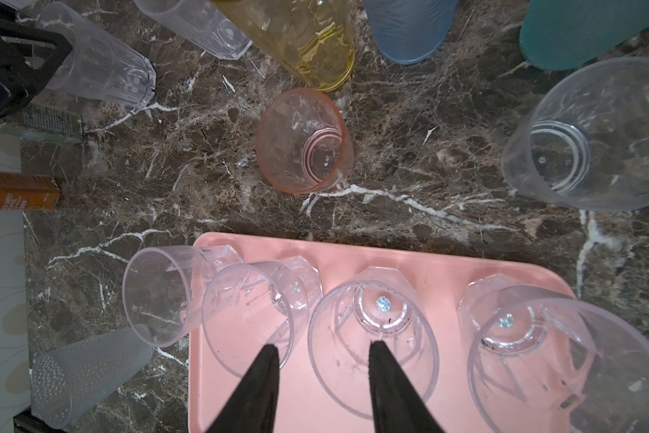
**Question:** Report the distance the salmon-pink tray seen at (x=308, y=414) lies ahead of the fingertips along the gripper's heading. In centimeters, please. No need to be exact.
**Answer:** About 9 centimeters.

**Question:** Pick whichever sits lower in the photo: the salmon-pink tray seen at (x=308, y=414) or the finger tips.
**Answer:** The salmon-pink tray seen at (x=308, y=414).

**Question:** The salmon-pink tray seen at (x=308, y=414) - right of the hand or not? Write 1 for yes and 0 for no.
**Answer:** 0

